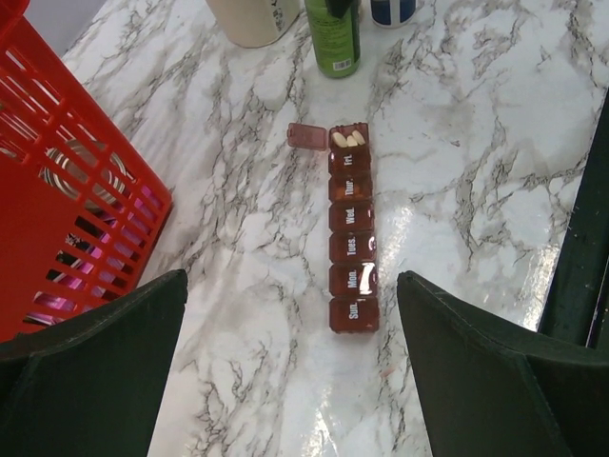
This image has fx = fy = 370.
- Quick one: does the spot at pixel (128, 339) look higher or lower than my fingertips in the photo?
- Lower
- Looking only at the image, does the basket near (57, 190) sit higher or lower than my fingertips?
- Higher
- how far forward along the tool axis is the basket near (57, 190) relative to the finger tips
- 11.1 cm
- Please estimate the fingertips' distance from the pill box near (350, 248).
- 17.4 cm
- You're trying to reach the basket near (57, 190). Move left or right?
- Left
